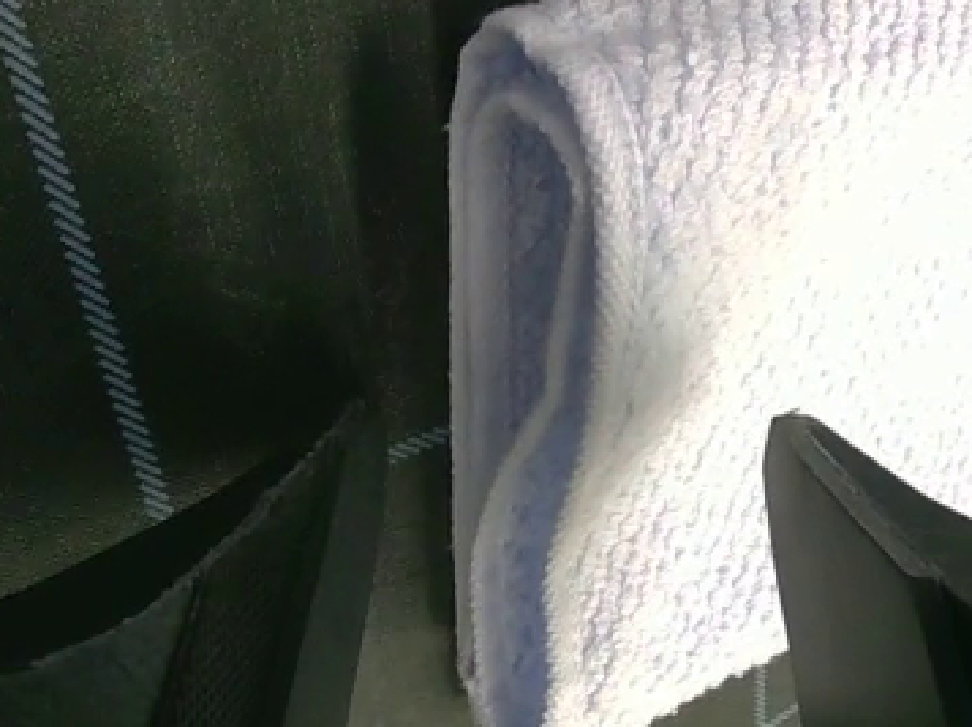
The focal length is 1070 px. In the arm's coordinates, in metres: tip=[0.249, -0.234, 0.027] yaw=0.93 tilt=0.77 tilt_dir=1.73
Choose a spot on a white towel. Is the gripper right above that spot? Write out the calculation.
White towel: at (913, 200)
Where the gripper would land: (569, 433)
Offset right in the image ≈ 0.065 m
Offset up in the image ≈ 0.025 m
Image right, in the arm's axes = (cos(yaw), sin(yaw)) = (cos(0.93), sin(0.93)) = (0.598, 0.802)
Image up, in the arm's axes = (-sin(yaw), cos(yaw)) = (-0.802, 0.598)
Move = offset right × image right + offset up × image up = 0.065 × (0.598, 0.802) + 0.025 × (-0.802, 0.598) = (0.019, 0.067) m
Goal = tip + move = (0.249, -0.234) + (0.019, 0.067) = (0.268, -0.167) m
Length of the move = √(0.019² + 0.067²) = 0.070 m
Lined up (within 0.02 m)? 0.070 ≥ 0.02, so no
